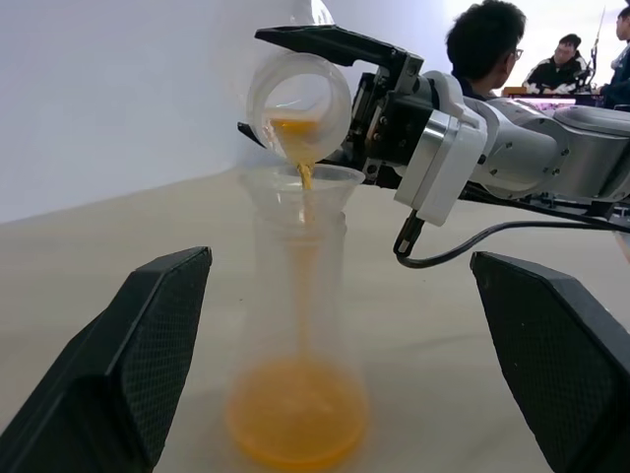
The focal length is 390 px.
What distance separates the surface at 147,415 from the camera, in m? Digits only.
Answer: 0.065
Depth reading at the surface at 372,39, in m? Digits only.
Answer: 0.202
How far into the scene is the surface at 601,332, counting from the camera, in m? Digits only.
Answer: 0.062
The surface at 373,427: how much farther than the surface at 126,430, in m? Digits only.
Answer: 0.169
